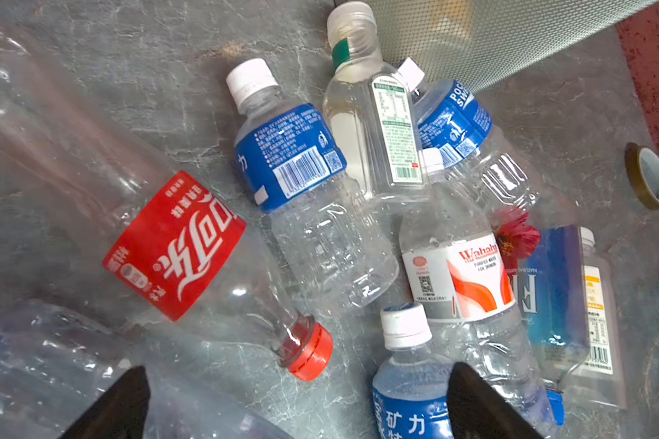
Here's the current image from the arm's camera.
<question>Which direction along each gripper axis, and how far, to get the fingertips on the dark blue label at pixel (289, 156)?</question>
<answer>left by 3 mm; up by 6 mm; forward by 132 mm</answer>
